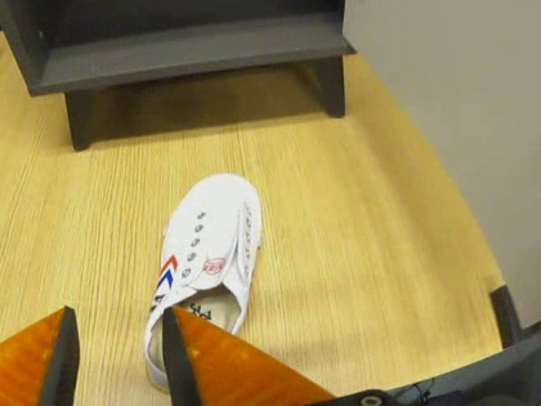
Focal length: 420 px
<question>how far away is the spot at pixel x=177, y=138 from the spot at pixel x=213, y=338
Give it in cm. Don't use digits.</question>
<answer>Forty centimetres</answer>
<question>What distance separates the spot at pixel x=312, y=195 from the camera in cm? Don't use digits.</question>
<answer>Forty-five centimetres</answer>
<question>Depth to the spot at pixel x=71, y=186, please. Give it in cm. Don't use digits.</question>
<answer>Forty-four centimetres</answer>
